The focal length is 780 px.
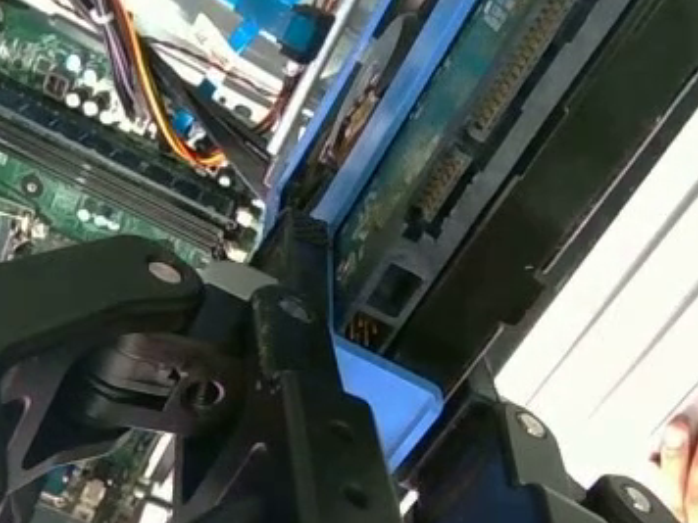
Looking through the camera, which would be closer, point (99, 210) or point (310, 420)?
point (310, 420)

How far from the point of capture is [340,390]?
99mm

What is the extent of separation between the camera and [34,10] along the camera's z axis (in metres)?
0.380

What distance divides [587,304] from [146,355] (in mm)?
387

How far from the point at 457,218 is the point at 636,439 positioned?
0.417 meters

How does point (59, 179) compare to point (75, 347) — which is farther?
point (59, 179)

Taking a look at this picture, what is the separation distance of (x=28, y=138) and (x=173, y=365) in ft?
1.070

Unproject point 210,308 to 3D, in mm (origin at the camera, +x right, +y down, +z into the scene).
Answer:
(-21, 7, 115)

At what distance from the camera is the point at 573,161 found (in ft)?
0.409

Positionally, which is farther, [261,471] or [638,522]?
[638,522]

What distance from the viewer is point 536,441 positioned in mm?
121

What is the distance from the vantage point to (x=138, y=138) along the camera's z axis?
1.270 feet

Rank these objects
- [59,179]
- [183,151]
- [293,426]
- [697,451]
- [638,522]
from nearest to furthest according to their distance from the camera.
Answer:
[293,426], [638,522], [183,151], [59,179], [697,451]

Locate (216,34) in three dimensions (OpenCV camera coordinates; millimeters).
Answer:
(-57, -96, 339)

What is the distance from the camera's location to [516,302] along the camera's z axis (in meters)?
0.133

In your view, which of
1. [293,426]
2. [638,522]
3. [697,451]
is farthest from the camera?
[697,451]

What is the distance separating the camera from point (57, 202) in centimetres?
41.3

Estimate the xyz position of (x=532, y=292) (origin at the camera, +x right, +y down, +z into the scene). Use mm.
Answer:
(31, 5, 132)

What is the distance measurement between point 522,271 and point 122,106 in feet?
0.899

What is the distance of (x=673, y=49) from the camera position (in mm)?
120

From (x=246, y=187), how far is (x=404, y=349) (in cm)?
27.8

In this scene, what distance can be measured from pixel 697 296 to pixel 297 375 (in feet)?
1.348

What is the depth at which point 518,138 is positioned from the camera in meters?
0.125
